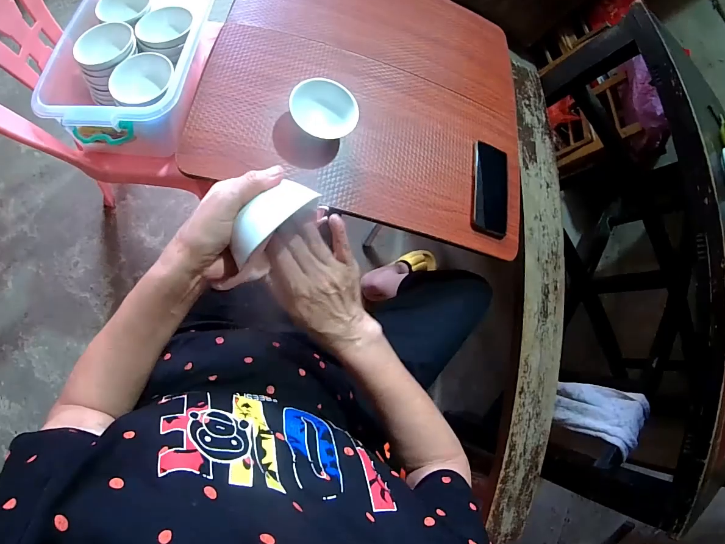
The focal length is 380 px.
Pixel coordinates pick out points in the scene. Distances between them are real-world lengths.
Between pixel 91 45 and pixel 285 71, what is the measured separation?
12.54 inches

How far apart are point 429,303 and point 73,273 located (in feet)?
3.062

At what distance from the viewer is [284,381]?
40.2cm

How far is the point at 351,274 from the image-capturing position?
0.386 meters

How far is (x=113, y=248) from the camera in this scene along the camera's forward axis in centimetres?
86.7

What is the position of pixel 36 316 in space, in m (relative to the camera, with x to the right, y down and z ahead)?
(-0.903, 0.120, 0.753)

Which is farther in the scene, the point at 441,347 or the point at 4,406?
the point at 4,406

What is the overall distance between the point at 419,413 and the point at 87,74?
0.680 meters

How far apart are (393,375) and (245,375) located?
0.162m

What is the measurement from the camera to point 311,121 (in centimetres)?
48.5

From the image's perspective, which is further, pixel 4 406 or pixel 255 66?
pixel 4 406

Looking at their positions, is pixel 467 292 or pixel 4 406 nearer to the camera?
pixel 467 292

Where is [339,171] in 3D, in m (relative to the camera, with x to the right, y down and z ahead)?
(-0.030, -0.146, 0.530)

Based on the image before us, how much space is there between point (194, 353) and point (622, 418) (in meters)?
0.831

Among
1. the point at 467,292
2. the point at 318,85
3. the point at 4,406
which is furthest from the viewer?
the point at 4,406

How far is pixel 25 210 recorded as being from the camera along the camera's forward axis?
0.767 metres

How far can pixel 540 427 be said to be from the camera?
0.671m

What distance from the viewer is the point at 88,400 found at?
272 millimetres

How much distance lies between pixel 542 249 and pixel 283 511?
0.685 metres

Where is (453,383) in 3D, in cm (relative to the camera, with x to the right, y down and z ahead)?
(30.9, 35.9, 117.2)

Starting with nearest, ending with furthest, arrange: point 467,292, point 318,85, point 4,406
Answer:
1. point 318,85
2. point 467,292
3. point 4,406

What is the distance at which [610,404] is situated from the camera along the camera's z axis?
0.696 m

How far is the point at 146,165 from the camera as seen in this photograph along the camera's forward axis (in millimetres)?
546
